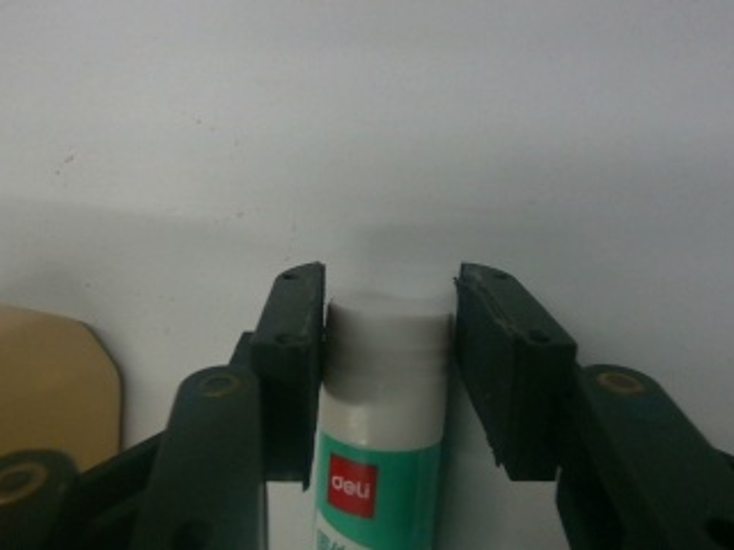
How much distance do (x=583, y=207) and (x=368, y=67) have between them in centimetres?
5.6

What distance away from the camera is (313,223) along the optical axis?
12.0cm

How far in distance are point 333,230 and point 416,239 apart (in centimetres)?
2.0

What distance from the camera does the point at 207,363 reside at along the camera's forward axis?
0.431 feet

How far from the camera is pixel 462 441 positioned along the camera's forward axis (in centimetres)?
11.3

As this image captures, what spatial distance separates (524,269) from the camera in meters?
0.11

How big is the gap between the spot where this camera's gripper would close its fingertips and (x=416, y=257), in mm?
14

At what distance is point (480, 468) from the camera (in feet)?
0.37

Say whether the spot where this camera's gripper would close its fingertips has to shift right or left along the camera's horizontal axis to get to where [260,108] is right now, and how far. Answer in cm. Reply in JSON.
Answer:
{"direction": "left", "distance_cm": 3.1}

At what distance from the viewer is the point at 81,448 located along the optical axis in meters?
0.12

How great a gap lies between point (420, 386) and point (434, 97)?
6.3 cm

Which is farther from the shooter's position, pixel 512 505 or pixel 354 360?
pixel 512 505

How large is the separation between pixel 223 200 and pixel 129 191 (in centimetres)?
3.1

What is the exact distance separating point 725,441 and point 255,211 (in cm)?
11.1

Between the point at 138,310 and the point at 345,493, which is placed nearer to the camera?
the point at 345,493

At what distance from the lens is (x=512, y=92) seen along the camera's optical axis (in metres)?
0.10

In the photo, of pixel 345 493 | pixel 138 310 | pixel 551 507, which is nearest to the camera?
pixel 345 493

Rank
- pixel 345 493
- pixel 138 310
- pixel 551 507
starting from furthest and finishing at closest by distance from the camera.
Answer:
pixel 138 310
pixel 551 507
pixel 345 493

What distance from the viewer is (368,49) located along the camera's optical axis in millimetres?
113

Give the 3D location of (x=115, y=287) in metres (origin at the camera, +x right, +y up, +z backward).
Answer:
(-0.072, -0.004, -0.139)

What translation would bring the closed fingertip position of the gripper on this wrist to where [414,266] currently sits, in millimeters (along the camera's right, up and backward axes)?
(6, 10, -1)

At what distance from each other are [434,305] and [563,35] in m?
0.06

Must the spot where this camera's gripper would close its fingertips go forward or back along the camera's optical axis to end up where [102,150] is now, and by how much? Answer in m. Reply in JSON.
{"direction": "forward", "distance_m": 0.024}

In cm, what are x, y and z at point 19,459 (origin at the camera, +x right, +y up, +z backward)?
(-4.1, -2.2, -5.6)

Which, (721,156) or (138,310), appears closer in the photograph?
(721,156)

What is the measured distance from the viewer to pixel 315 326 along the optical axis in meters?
0.08

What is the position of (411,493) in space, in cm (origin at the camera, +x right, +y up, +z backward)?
(0.7, -3.6, -8.2)
